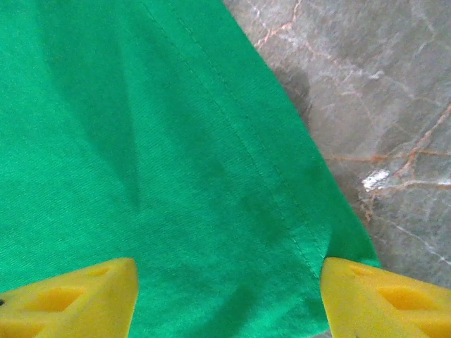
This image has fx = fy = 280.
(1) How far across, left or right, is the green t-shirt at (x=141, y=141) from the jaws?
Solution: 3 centimeters left.
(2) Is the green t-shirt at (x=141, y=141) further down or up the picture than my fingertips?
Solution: Up.
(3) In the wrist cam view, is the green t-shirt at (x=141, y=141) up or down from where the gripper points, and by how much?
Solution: 4 centimeters up.
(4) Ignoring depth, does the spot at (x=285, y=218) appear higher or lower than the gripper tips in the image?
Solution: Higher.
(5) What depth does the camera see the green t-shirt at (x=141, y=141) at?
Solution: 9 centimeters.
